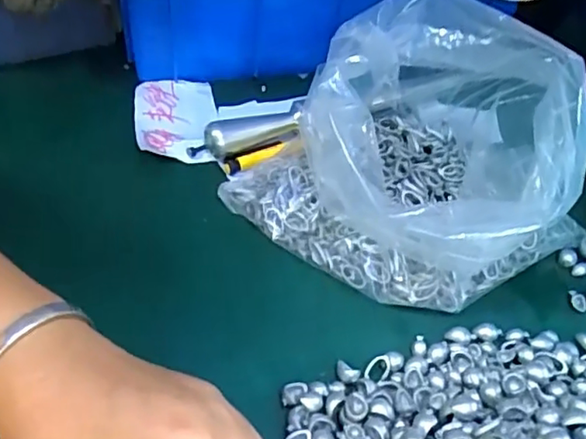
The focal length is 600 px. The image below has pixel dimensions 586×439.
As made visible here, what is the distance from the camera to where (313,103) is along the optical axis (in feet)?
0.925

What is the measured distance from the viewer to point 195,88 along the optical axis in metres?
0.408

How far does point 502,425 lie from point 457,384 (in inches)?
1.27

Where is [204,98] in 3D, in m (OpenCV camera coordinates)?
(-0.060, -0.081, 0.406)

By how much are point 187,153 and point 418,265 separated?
0.512 ft

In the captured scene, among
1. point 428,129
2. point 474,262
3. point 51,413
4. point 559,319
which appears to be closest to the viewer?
point 51,413

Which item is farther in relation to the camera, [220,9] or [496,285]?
[220,9]

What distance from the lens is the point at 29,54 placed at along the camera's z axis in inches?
16.46

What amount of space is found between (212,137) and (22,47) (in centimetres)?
16.1

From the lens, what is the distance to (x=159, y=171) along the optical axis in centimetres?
36.4

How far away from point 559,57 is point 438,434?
0.604ft

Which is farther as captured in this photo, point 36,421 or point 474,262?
point 474,262

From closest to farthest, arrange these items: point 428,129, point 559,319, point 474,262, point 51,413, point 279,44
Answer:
point 51,413
point 474,262
point 559,319
point 428,129
point 279,44

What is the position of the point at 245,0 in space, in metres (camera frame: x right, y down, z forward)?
(-0.030, -0.139, 0.383)

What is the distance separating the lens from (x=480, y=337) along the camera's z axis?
0.304m

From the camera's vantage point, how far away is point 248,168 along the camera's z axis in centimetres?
36.0

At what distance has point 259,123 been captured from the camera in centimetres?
36.7

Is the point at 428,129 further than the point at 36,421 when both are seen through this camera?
Yes

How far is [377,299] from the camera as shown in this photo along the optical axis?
313 mm

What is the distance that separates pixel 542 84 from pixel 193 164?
19.9cm

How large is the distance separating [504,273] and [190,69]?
0.279 m

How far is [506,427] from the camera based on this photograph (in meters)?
0.246

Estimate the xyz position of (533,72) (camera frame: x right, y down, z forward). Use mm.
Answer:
(120, -74, 306)
